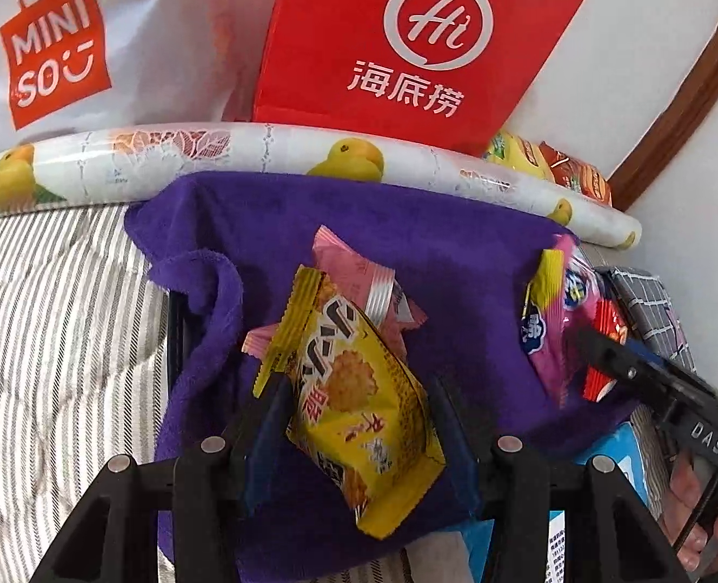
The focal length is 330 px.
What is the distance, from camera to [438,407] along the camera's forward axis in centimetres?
9.6

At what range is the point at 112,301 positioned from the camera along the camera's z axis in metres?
0.15

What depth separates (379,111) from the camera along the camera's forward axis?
0.790 feet

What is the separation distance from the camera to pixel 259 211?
0.648 feet

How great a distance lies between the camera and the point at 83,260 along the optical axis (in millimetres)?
156

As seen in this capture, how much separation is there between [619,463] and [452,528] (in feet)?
0.39

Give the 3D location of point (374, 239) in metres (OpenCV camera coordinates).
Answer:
(0.011, -0.037, 0.235)

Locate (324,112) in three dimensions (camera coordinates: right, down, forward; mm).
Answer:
(-28, -142, 235)

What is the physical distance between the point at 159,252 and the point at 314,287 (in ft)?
0.36

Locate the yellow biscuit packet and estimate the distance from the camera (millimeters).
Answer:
(361, 407), 100 millimeters

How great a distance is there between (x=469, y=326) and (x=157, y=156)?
23.3cm

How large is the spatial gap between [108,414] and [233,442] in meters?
0.11

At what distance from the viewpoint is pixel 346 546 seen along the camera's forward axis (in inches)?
3.87

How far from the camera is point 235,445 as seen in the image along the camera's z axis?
0.07 meters

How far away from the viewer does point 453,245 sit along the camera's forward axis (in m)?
0.26

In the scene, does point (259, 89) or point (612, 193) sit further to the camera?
point (612, 193)

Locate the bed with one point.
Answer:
[42,326]

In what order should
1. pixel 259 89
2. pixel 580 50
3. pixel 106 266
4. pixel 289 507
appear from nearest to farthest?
pixel 289 507, pixel 106 266, pixel 259 89, pixel 580 50

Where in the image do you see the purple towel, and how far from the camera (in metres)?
(420,245), 0.249 metres

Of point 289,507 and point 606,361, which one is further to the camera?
point 606,361
